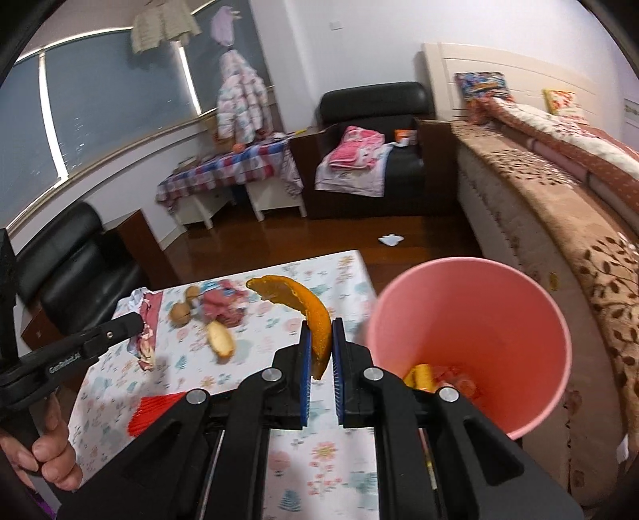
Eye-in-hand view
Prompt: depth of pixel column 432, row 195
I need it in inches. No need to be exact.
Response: 48 in

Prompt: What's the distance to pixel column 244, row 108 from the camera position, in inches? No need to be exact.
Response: 57 in

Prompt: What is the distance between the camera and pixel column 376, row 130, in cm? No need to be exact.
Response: 143 cm

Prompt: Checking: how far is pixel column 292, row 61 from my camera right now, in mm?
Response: 1417 mm

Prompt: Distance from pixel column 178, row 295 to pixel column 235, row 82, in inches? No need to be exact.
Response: 67 in

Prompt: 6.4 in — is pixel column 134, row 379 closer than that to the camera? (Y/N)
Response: N

